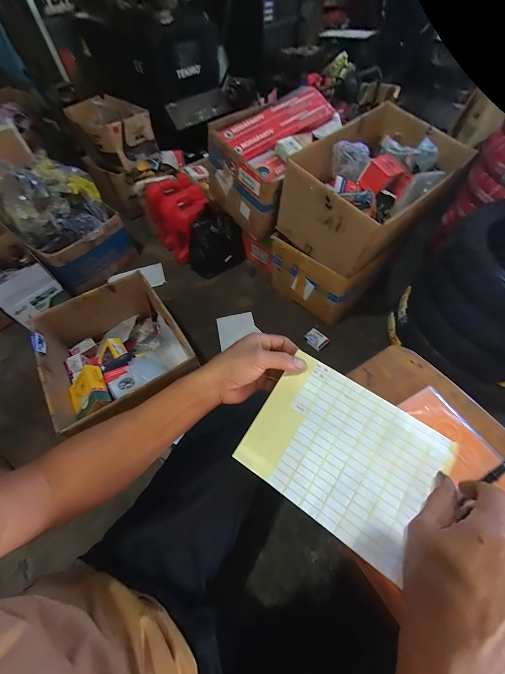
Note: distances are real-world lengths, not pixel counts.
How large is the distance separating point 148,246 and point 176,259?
0.18m

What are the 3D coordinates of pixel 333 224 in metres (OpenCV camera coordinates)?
(0.221, -0.308, 0.722)

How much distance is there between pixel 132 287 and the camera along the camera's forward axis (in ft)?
2.86

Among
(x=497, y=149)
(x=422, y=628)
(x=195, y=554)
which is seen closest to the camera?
(x=422, y=628)

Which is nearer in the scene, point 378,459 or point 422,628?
point 422,628

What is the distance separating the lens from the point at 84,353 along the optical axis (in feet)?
2.94

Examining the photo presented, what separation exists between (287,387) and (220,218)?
84.5cm

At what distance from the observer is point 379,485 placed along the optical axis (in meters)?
0.30

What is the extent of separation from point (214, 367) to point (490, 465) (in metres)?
0.34

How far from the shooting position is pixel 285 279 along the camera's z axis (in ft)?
3.31

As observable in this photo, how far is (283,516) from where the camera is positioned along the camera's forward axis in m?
0.69

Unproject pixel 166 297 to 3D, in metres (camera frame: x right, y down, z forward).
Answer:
(-0.367, -0.170, 1.126)

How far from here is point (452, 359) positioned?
28.34 inches

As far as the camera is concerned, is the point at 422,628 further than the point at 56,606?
No

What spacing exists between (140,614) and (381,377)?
43.0cm

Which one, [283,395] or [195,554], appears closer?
[283,395]

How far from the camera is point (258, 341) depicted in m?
0.35

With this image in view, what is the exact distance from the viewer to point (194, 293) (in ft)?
3.56

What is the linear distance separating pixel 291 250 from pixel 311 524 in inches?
31.34

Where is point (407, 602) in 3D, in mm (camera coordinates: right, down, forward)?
(119, 203, 202)

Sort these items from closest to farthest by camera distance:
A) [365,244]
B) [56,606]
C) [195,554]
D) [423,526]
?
1. [423,526]
2. [56,606]
3. [195,554]
4. [365,244]

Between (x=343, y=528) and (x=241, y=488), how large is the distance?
212mm

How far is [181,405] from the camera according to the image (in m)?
0.32
